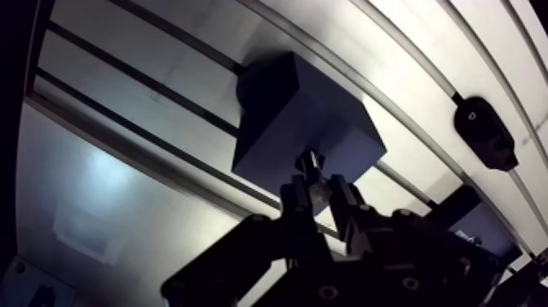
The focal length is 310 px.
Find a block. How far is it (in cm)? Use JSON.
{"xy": [302, 122], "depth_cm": 18.5}
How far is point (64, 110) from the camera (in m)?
0.259
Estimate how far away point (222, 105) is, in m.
0.258
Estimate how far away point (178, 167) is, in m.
0.298
